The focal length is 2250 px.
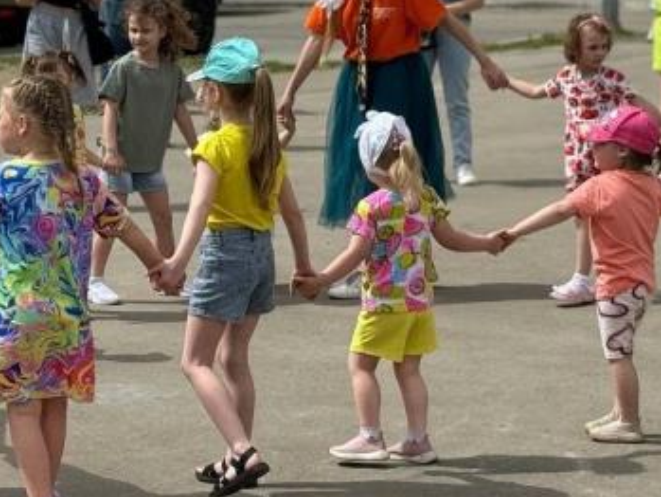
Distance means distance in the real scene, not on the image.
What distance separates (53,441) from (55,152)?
873 mm

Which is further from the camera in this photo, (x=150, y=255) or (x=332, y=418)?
(x=332, y=418)

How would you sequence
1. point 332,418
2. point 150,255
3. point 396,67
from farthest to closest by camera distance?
point 396,67 > point 332,418 > point 150,255

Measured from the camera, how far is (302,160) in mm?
15379

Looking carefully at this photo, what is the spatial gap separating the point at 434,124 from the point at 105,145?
1514 millimetres

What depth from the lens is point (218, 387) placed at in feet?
23.9

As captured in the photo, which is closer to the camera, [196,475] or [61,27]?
[196,475]

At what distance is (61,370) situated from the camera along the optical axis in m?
6.76

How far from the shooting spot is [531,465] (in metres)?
7.60

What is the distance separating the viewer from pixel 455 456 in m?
7.76

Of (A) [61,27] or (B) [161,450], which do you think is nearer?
(B) [161,450]

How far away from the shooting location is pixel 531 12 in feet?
98.6

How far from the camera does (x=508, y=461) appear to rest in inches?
302

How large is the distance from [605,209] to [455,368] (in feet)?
4.61

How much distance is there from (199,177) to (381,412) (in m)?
1.44

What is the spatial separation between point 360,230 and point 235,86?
63 centimetres

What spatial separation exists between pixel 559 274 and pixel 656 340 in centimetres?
160

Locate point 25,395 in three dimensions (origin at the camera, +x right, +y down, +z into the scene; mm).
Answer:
(-902, 433, 6726)

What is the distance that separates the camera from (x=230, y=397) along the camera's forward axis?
7386 mm

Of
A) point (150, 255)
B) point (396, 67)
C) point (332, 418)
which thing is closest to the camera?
point (150, 255)

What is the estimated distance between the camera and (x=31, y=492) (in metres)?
6.75

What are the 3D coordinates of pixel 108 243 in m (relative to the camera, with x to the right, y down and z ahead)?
(-1.04, -0.02, 10.57)

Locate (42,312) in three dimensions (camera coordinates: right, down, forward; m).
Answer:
(-0.85, 0.19, 6.72)
